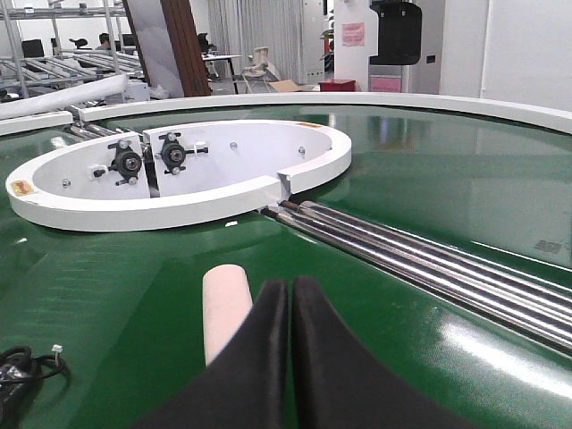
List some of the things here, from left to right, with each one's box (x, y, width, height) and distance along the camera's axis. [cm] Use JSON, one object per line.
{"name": "white paper roll", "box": [0, 75, 128, 45], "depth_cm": 187.2}
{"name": "black cable", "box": [0, 346, 68, 40], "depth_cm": 35.7}
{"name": "black metal valve", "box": [108, 140, 35, 46], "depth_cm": 102.5}
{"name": "black metal valve", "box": [159, 132, 49, 43], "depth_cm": 110.5}
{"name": "white paper roll", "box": [203, 265, 49, 100], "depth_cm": 34.8}
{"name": "silver metal rod", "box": [276, 211, 296, 142], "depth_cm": 38.8}

